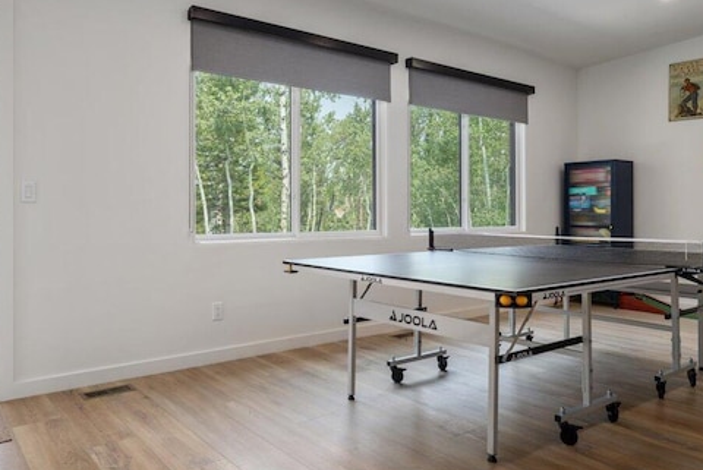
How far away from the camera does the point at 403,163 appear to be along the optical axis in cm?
510

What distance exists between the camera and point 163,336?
12.0ft

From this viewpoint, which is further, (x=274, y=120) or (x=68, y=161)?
(x=274, y=120)

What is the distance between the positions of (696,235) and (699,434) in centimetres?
401

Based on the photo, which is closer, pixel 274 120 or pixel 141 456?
pixel 141 456

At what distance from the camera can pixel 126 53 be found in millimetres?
3473

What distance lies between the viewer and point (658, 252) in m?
3.53

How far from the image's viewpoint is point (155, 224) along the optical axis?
3625 mm

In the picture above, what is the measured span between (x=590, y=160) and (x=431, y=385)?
182 inches

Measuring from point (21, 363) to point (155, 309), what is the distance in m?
0.84

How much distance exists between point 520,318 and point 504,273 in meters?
3.06

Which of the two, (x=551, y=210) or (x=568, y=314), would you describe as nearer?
(x=568, y=314)

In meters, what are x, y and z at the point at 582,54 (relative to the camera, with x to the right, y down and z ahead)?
(2.64, -2.07, 6.52)

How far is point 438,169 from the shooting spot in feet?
18.6

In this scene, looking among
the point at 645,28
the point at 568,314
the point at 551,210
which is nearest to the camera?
the point at 568,314

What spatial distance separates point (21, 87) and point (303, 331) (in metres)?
2.60

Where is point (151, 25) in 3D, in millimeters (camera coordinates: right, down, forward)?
(-1321, -1384, 3573)

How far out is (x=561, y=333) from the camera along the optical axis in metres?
4.86

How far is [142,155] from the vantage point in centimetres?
356

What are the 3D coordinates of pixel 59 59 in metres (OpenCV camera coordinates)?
(-1.75, -1.06, 3.22)

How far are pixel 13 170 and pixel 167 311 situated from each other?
128cm

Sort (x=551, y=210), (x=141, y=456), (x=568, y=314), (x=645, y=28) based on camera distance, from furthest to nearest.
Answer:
1. (x=551, y=210)
2. (x=645, y=28)
3. (x=568, y=314)
4. (x=141, y=456)

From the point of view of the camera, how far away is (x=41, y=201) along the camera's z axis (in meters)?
3.17
